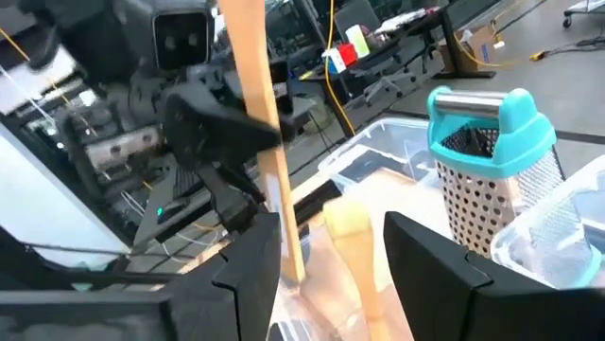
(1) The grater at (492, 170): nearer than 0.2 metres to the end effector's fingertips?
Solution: No
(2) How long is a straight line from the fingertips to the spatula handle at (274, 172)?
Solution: approx 10.5 centimetres
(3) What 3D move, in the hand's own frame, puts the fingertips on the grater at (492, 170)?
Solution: Right: 16.6 centimetres, down: 4.7 centimetres, forward: 17.8 centimetres
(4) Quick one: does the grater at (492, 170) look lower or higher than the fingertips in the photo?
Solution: Higher
